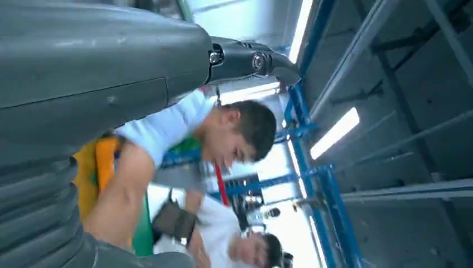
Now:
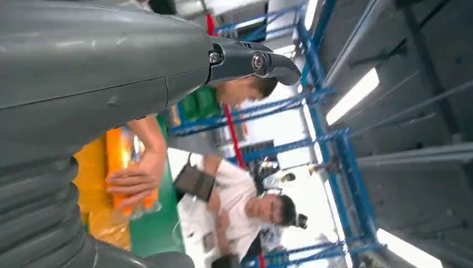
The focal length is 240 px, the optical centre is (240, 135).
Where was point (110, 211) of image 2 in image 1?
hidden
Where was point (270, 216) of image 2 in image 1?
[255, 259]
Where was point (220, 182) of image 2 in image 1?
[202, 220]
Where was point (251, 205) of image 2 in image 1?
[234, 246]
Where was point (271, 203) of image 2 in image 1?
[255, 245]
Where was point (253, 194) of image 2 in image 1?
[237, 233]
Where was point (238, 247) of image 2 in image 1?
out of view
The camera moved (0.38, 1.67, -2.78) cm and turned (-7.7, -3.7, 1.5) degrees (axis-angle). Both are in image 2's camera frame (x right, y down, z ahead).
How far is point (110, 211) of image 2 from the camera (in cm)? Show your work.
Match in image 1: hidden, so can't triangulate
Depth ≈ 52.3 cm
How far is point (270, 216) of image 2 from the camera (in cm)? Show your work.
Match in image 1: (255, 259)
Lens distortion: small
Without the rotation = (255, 259) rotated by (7.7, 3.7, -1.5) degrees = (272, 221)
Shift in y = 221 - 216 = 5 px, too small to triangulate
Depth ≈ 123.5 cm
